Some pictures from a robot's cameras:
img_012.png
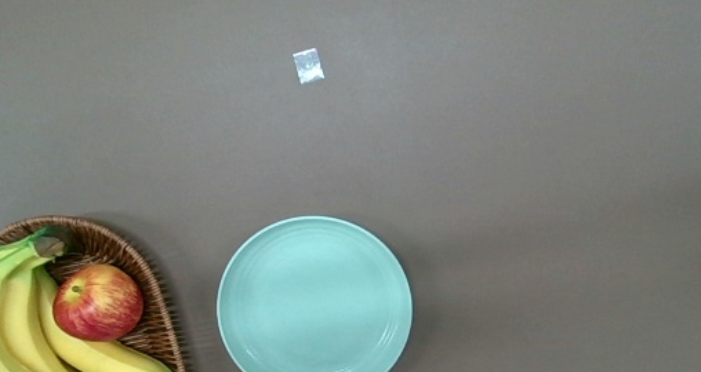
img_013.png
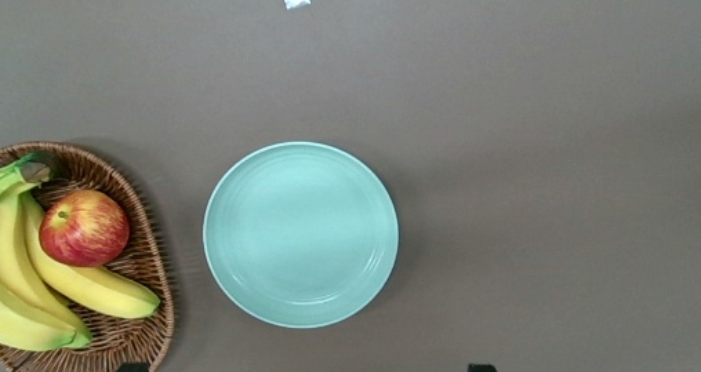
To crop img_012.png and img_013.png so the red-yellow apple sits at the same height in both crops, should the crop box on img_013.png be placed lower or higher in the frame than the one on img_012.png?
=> Higher.
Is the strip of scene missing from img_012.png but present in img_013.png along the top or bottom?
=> Bottom.
